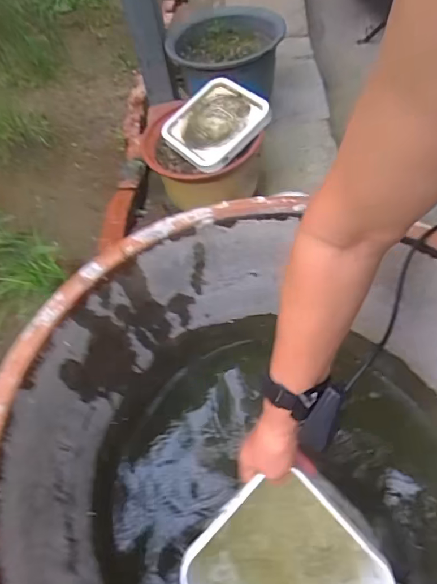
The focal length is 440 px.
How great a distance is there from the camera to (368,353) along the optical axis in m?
0.758

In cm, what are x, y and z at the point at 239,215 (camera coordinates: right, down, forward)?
(2.9, -10.7, 61.9)

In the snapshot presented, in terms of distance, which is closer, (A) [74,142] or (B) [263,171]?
(B) [263,171]

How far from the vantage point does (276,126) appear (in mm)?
1295

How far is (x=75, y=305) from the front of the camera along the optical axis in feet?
1.924

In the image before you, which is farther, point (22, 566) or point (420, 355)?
point (420, 355)

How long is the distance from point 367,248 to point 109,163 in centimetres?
126.0

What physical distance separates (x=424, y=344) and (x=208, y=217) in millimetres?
364

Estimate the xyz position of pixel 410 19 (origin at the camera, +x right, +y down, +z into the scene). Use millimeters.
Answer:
(91, -129, 210)

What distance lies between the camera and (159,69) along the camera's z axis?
1340mm

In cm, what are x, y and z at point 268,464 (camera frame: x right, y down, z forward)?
(5.8, 19.8, 50.7)

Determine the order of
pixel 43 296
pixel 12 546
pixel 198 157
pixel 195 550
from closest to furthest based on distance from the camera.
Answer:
pixel 12 546 → pixel 195 550 → pixel 198 157 → pixel 43 296

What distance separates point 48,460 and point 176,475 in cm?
22.0

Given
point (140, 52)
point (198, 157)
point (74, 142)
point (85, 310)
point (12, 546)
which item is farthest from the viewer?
point (74, 142)

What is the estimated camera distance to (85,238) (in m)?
1.251

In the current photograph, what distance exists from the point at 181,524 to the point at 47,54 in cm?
211.5

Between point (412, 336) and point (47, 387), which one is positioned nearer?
point (47, 387)

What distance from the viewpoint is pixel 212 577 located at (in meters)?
0.569

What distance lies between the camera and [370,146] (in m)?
0.264

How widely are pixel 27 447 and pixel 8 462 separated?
0.035 m

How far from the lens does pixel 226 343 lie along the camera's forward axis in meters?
0.818

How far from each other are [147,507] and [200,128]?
78.8 centimetres

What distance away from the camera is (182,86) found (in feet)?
4.851
